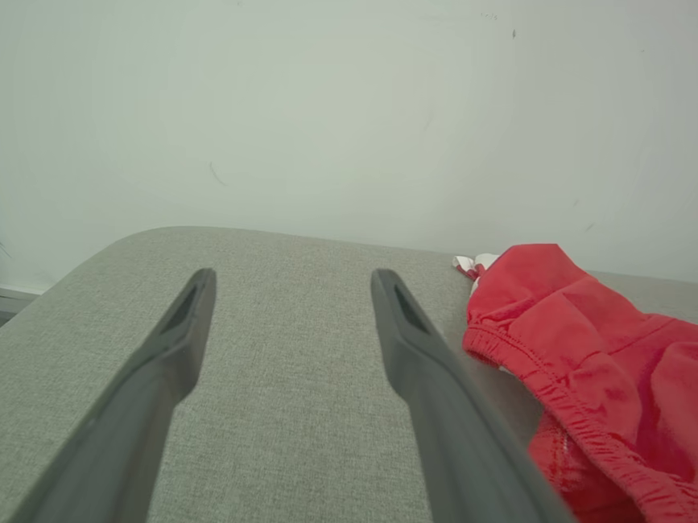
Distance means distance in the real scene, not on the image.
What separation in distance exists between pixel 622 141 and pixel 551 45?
0.162 metres

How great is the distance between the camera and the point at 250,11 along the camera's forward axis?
489mm

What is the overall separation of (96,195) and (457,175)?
22.91 inches

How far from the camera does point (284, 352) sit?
270mm

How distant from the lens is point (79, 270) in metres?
0.365

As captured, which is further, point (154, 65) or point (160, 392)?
point (154, 65)

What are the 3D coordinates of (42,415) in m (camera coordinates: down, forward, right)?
(0.094, 0.205, -0.185)

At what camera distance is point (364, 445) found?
21.6cm

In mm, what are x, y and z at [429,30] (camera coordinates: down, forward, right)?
(-288, 500, 99)

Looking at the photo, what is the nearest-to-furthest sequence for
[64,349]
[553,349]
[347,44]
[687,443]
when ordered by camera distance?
1. [687,443]
2. [553,349]
3. [64,349]
4. [347,44]

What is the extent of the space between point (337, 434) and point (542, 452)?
102 mm

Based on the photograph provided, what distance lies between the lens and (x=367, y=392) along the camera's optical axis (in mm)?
247

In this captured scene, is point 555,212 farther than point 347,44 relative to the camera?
Yes

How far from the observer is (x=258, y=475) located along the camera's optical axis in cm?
19.2

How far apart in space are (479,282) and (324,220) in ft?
1.156

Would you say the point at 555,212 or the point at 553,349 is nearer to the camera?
the point at 553,349

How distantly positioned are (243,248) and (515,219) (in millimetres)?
410

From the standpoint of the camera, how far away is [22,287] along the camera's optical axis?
0.693m

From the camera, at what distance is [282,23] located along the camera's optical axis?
0.495 metres

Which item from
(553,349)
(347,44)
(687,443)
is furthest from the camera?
(347,44)

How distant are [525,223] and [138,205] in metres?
0.612

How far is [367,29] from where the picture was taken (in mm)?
500

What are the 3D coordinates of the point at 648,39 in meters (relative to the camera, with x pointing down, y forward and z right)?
(-0.267, 0.502, 0.358)
